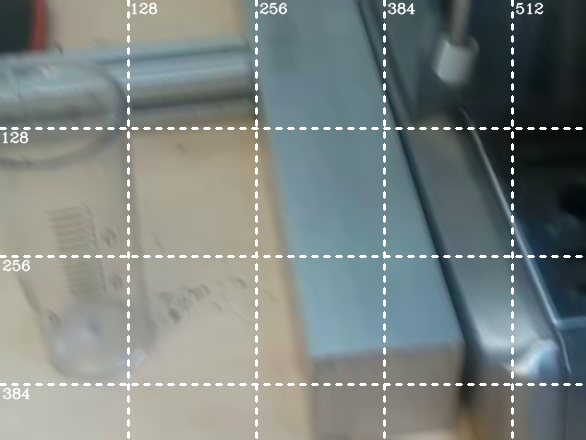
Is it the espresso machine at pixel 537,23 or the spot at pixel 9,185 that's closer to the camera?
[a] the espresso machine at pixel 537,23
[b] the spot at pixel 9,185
b
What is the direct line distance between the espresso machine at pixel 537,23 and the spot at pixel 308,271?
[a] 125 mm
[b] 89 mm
a
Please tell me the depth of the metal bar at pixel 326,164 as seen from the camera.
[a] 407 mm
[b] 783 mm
a
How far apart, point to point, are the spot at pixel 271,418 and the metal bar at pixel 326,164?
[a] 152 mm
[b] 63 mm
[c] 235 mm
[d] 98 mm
d
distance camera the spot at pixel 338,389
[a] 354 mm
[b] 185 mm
a
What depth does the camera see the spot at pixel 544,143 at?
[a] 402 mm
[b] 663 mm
a
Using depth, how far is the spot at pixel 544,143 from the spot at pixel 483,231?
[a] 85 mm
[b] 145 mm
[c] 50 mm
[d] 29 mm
c
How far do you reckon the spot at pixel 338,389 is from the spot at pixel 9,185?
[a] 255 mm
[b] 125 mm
b
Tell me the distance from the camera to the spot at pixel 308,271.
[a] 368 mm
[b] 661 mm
a
